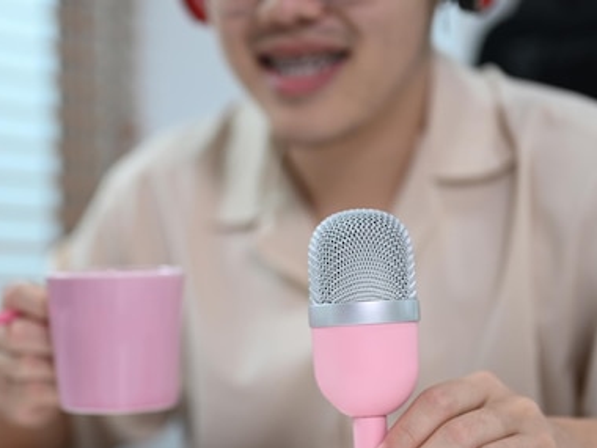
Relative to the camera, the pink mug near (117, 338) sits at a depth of 106.2 centimeters.
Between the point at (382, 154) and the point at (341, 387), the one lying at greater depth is the point at (382, 154).
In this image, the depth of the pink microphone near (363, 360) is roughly 87.4 centimeters.
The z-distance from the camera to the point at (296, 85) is 123.6 centimeters.
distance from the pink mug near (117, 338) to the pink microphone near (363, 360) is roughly 23.0 centimeters
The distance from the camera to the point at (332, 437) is 128.6 centimeters.
